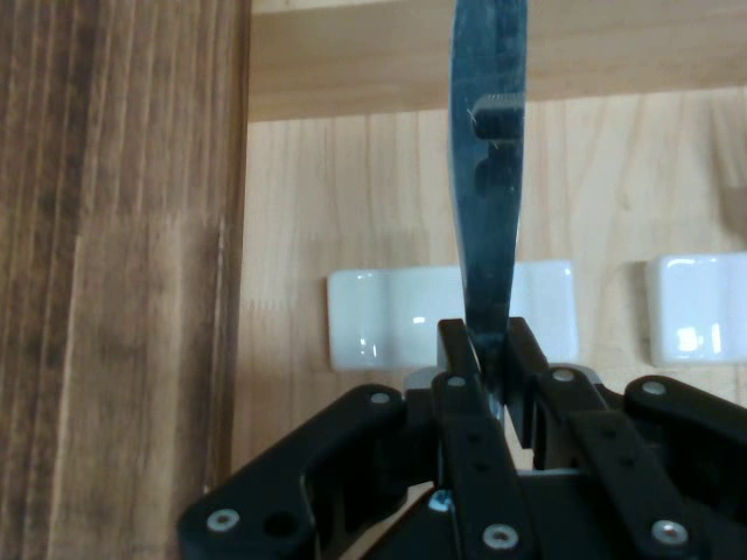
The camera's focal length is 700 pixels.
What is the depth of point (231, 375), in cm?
21.9
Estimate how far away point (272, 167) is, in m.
0.335
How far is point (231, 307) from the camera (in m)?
0.221
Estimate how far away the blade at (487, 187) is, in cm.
17.2
